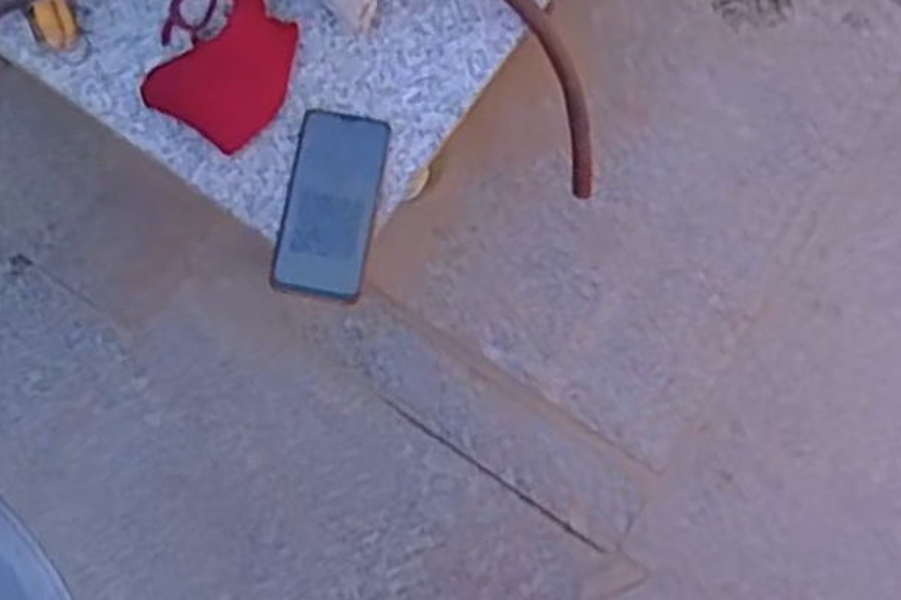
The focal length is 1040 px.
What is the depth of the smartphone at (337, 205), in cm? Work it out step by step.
Edge pixels: (351, 114), (311, 296)
Actual span parallel to the image plane ≈ 15.7 cm
Span in pixels = √((351 - 311)² + (296 - 114)²) = 186 px
Depth = focal length · actual span / span in pixels = 1040 · 15.7 / 186 = 87.8 cm
